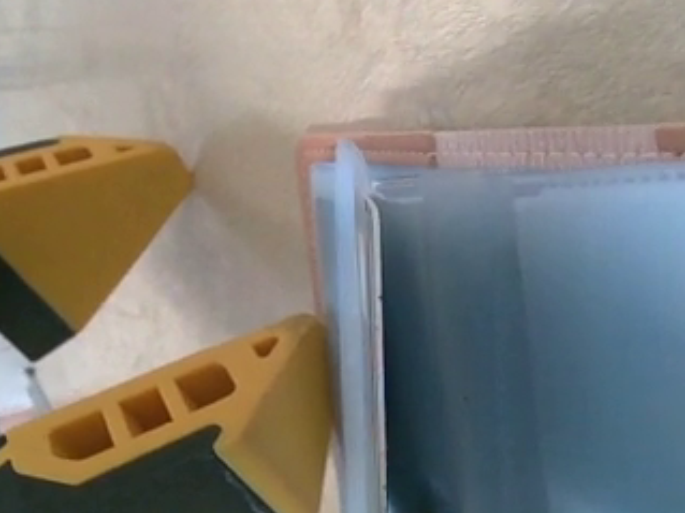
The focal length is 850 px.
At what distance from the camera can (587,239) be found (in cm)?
10.4

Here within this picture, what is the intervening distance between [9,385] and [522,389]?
70.3 centimetres

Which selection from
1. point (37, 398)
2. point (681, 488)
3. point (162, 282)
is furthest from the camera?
point (37, 398)

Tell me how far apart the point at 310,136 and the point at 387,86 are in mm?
28

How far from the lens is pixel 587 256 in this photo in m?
0.104

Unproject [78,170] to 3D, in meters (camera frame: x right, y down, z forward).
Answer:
(-0.073, -0.024, 0.237)

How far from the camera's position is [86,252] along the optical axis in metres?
0.249

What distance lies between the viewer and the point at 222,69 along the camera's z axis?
217mm

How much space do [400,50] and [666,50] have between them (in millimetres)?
57

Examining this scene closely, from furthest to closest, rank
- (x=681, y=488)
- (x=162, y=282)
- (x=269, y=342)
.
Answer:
1. (x=162, y=282)
2. (x=269, y=342)
3. (x=681, y=488)

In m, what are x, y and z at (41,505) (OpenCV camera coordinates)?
(-0.049, 0.041, 0.139)

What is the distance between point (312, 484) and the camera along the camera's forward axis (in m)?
0.164

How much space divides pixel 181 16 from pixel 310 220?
0.088 metres

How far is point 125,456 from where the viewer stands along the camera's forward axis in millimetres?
146

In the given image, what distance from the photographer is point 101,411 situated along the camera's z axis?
15.6cm

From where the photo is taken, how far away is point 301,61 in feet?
0.581

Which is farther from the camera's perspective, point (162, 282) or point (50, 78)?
point (50, 78)

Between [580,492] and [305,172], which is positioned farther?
[305,172]

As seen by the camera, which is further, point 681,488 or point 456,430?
point 456,430

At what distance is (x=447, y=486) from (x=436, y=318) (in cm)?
2.6

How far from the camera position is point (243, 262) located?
0.230 meters

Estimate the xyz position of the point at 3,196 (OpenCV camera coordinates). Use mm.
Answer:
(-91, -16, 232)

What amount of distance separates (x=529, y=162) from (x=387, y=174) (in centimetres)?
2.1
